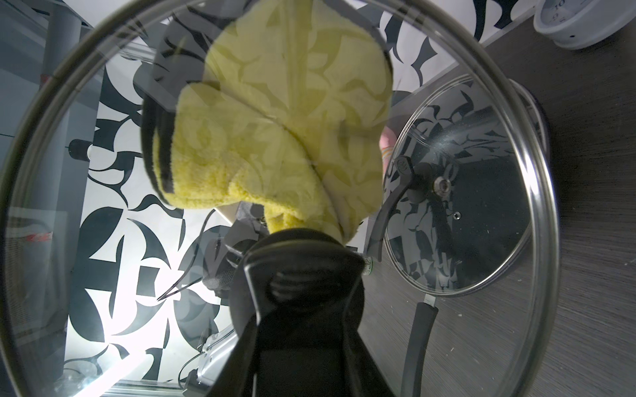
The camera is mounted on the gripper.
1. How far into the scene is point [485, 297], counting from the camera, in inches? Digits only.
13.2
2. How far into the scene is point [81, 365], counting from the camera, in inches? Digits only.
27.0
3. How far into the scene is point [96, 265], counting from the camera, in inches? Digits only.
27.6
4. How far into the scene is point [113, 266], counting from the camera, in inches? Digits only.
27.9
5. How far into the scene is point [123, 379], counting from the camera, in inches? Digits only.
27.9
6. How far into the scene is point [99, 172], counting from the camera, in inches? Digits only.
27.7
